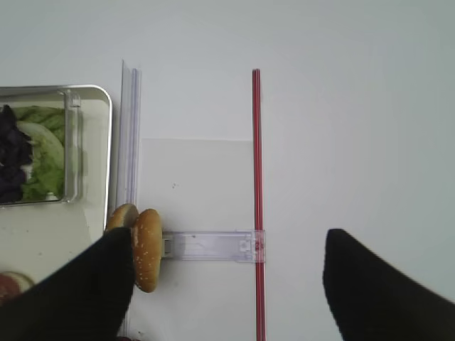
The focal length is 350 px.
How much more forward travel do the fingers need to be level with the long cream-white metal-rimmed tray located at [41, 236]? Use mm. Return JSON.
=> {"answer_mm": 277}
With depth held fixed, what translation aligns the gripper with the red strip located at [257, 74]? Use mm. Return JSON. Count left and down as positive.
=> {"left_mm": -39, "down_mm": -9}
Lateral offset, tool tip to the long cream-white metal-rimmed tray located at [41, 236]? Use mm. Return JSON. Use signs: + is left.
=> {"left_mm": 234}
If the hand keeps moving straight where it points, how far until the fingertips are level with the red strip located at [257, 74]? Use mm. Return JSON.
=> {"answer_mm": 375}
